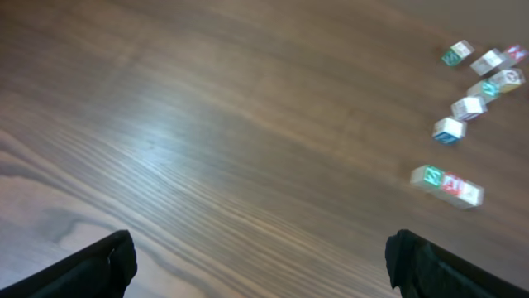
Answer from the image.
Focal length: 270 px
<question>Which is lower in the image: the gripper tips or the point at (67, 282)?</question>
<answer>In the image, the point at (67, 282) appears lower than the gripper tips.</answer>
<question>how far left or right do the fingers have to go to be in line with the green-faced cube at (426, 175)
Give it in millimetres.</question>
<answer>245mm right or so.</answer>
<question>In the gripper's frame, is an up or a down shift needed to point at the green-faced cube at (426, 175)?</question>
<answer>Move the gripper down.</answer>
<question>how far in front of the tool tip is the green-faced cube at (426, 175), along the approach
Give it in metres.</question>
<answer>Around 0.277m to go.</answer>
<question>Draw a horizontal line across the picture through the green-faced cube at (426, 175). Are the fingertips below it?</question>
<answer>Yes.</answer>
